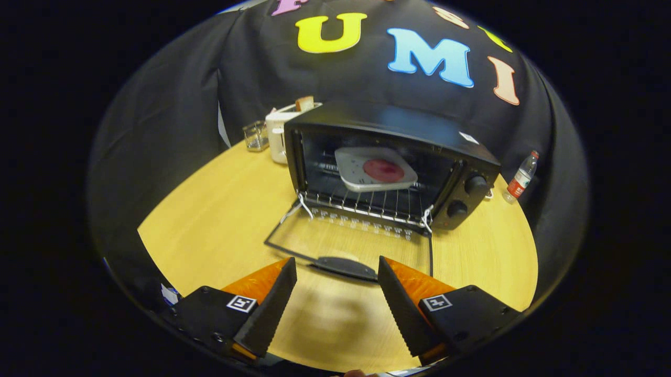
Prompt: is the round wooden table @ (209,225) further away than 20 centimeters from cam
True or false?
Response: True

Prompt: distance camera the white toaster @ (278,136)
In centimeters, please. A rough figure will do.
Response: About 37 centimeters

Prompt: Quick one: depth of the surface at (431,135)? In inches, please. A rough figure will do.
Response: About 8 inches

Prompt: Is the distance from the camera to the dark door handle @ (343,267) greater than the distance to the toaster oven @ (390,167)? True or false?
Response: False

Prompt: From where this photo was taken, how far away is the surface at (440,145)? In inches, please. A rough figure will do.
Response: About 7 inches

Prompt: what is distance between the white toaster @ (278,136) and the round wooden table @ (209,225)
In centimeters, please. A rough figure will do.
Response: About 28 centimeters

